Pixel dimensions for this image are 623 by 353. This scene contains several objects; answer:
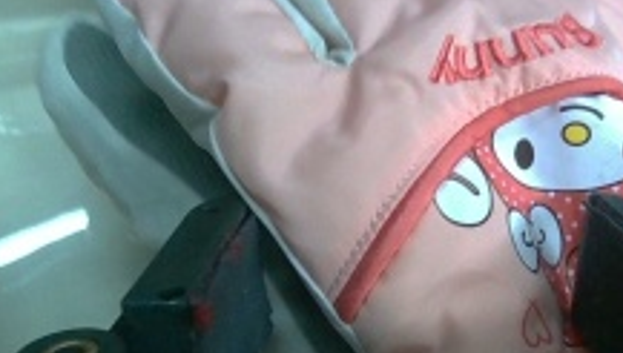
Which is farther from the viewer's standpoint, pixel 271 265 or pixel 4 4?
pixel 4 4

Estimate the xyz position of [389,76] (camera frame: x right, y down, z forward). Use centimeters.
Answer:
(1.3, -1.6, 10.4)

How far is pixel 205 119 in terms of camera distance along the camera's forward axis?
0.109 m

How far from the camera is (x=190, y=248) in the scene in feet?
0.281

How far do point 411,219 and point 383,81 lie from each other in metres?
0.024

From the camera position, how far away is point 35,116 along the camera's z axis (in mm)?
189

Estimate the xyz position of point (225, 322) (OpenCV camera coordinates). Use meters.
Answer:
(-0.011, 0.019, 0.082)

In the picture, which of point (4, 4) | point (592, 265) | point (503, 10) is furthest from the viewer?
point (4, 4)

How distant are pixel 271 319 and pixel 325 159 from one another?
0.096ft

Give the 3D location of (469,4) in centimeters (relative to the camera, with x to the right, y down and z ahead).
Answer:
(2.8, -3.1, 11.1)

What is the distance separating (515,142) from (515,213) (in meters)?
0.012

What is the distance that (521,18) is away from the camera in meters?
0.109

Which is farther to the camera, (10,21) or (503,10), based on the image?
(10,21)

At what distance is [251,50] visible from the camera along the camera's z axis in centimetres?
10.9

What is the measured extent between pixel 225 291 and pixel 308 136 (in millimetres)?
31

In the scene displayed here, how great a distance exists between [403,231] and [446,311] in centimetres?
1.4

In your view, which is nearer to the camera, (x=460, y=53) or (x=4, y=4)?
(x=460, y=53)

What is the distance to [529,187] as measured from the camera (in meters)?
0.097

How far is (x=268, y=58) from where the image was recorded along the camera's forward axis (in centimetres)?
10.8

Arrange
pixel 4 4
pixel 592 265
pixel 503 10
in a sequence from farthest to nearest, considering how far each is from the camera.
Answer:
pixel 4 4 > pixel 503 10 > pixel 592 265

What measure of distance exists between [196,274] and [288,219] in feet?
0.074

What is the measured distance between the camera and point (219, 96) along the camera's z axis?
10.7cm

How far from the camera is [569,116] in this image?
99 millimetres
